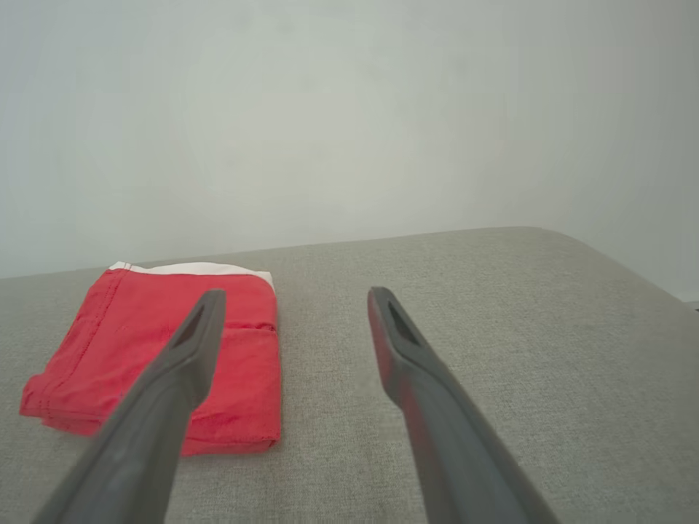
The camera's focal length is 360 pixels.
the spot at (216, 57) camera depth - 55 centimetres.
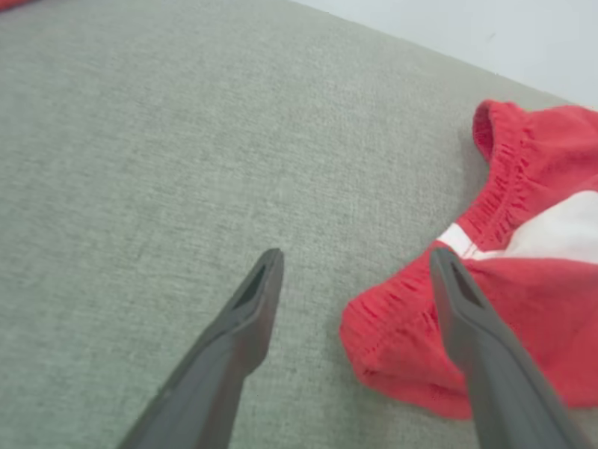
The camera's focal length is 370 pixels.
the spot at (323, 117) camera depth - 22 centimetres.
